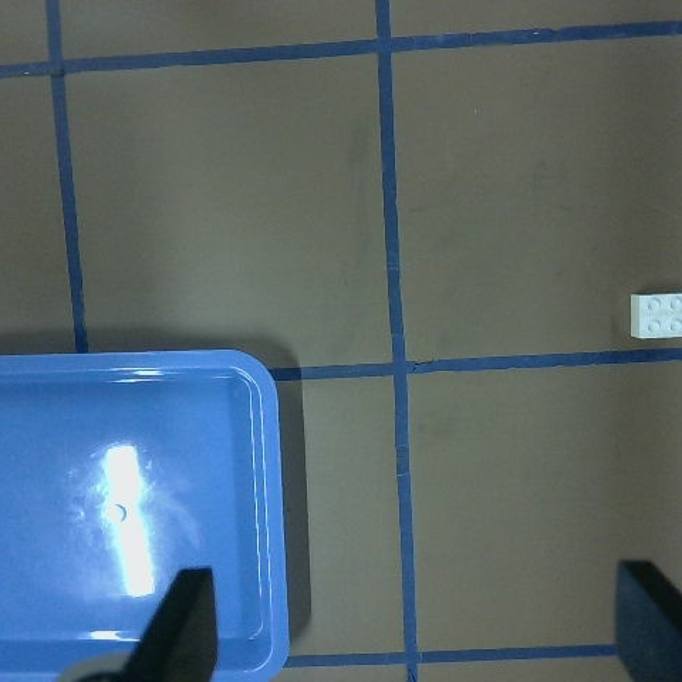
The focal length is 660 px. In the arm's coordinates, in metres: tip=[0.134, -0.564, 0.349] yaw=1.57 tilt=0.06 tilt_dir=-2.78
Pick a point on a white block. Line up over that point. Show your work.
White block: pixel (658, 313)
Where the gripper would land: (390, 391)
Error right in the picture ≈ 0.196 m
Error up in the picture ≈ 0.056 m
Picture right, in the arm's axes = (cos(yaw), sin(yaw)) = (cos(1.57), sin(1.57)) = (0.001, 1.000)
Picture up, in the arm's axes = (-sin(yaw), cos(yaw)) = (-1.000, 0.001)
Move = error right × picture right + error up × picture up = 0.196 × (0.001, 1.000) + 0.056 × (-1.000, 0.001) = (-0.056, 0.196) m
Goal = tip + move = (0.134, -0.564) + (-0.056, 0.196) = (0.078, -0.368) m
Length of the move = √((-0.056)² + 0.196²) = 0.204 m
Lined up already (within 0.02 m)? 0.204 ≥ 0.02, so no
